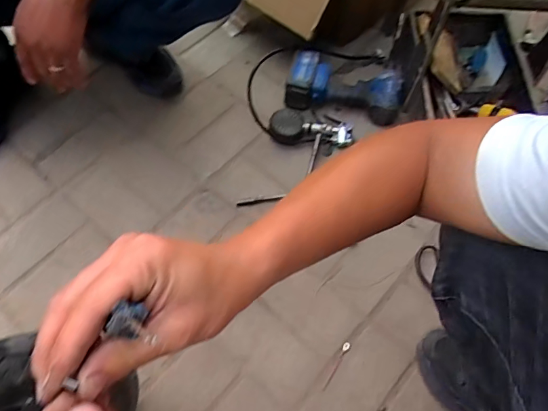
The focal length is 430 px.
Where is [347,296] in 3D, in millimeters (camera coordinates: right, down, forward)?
(127, 156, 731)

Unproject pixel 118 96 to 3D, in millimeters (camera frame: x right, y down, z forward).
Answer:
(-327, -229, 897)

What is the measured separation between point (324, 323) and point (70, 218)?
50.7 centimetres

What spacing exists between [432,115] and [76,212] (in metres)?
0.69

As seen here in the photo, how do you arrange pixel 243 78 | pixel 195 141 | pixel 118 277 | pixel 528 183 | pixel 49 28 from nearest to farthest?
pixel 118 277, pixel 528 183, pixel 49 28, pixel 195 141, pixel 243 78

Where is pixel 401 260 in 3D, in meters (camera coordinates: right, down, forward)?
(0.223, 0.097, 0.745)

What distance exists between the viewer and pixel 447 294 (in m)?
0.40

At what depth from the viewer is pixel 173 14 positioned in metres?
0.67

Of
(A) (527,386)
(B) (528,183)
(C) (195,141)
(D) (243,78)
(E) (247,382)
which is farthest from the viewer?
(D) (243,78)

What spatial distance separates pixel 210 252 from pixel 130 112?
2.397 feet

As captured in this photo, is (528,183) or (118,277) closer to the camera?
(118,277)

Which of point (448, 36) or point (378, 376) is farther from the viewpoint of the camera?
point (448, 36)

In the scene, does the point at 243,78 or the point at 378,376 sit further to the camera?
the point at 243,78

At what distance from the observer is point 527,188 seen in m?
0.28

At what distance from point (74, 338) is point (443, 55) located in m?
0.78

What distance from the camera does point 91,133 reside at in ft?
2.91

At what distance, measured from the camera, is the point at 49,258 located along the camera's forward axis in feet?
2.56

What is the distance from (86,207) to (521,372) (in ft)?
2.41

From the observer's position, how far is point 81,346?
0.21m

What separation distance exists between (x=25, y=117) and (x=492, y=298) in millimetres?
920

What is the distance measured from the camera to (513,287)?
13.81 inches

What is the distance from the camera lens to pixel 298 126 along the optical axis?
2.801 ft

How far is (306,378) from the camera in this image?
68.4 cm
